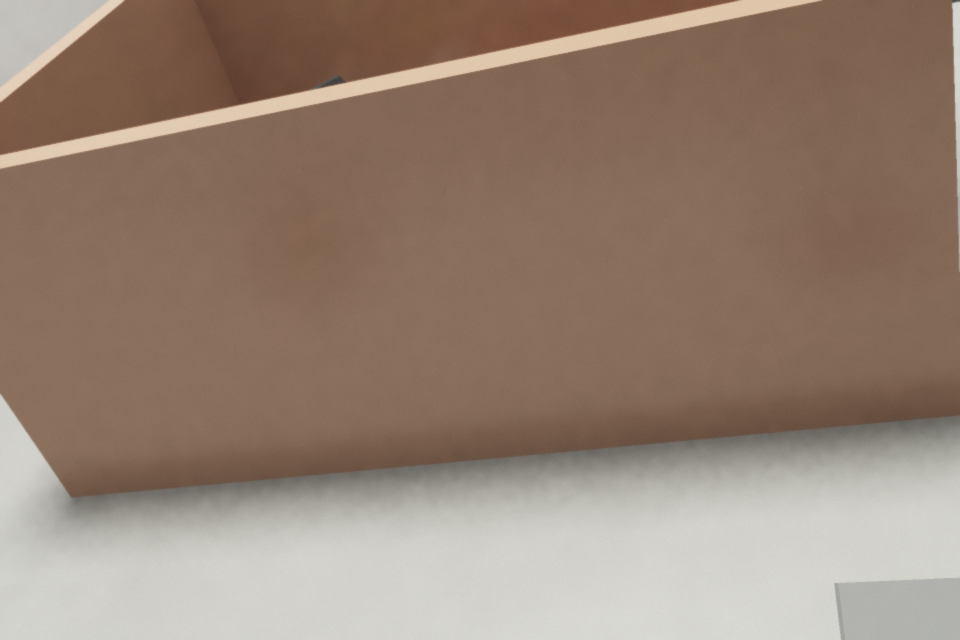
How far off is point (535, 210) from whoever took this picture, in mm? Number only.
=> 371
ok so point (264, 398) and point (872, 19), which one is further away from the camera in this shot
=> point (264, 398)
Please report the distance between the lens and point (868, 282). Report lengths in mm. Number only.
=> 367
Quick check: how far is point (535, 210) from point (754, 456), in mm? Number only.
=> 131
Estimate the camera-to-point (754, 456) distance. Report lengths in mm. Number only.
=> 406
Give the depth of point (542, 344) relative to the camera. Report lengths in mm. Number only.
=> 406
